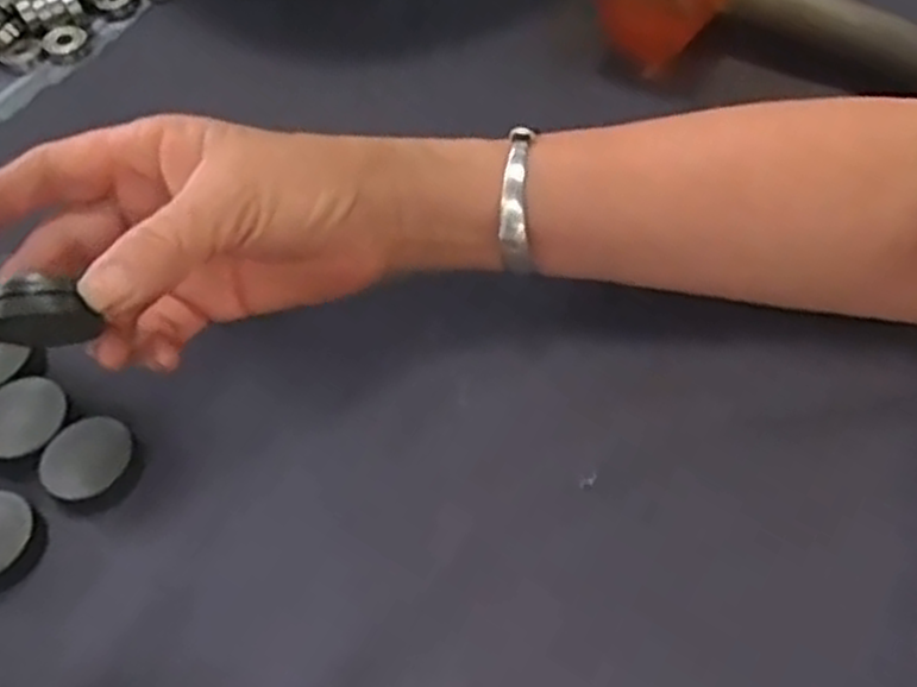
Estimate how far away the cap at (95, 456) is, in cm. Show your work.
Opposite edges: (39, 459), (140, 459)
Actual size ≈ 3.7 cm
Size in the image = 140 − 39 = 101 px
Focal length ≈ 940 px
Distance = focal length × actual size ÷ size in the image = 940 × 3.7 ÷ 101 = 34.4 cm
